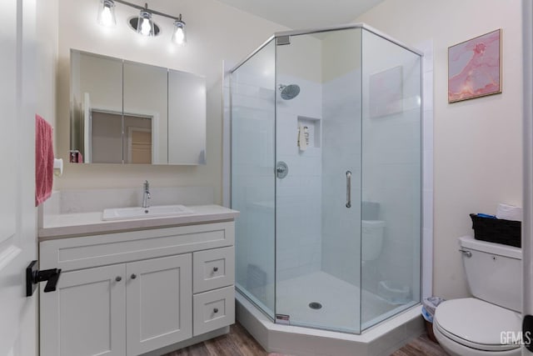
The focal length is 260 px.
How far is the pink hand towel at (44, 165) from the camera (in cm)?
99.0
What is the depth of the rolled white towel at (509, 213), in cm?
150.7
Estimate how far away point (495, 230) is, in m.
1.533
